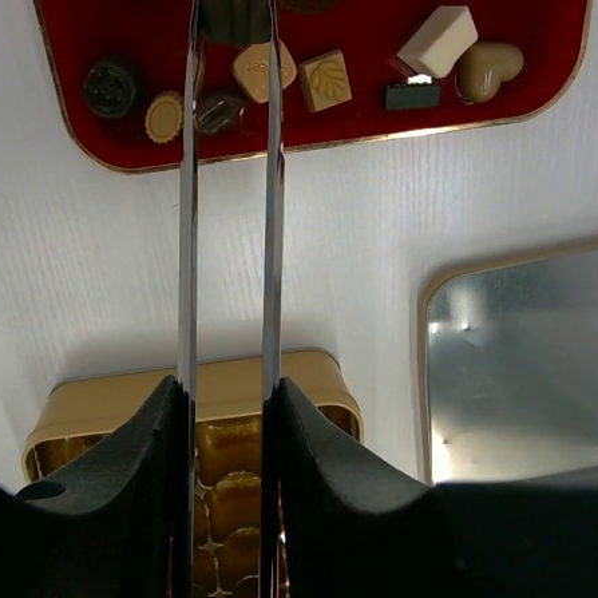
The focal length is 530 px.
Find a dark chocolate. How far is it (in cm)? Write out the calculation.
Position in the image: (114, 87)
Edge pixels: (90, 107), (135, 67)
Apparent size = sqrt((135 - 90)^2 + (107 - 67)^2) = 60 px
True size ≈ 2.7 cm
Depth = focal length * true size / apparent size = 530 * 2.7 / 60 = 23.9 cm
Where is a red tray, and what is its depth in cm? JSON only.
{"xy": [84, 30], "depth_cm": 23.9}
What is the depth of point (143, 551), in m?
0.070
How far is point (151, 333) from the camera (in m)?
0.308
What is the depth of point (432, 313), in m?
0.310
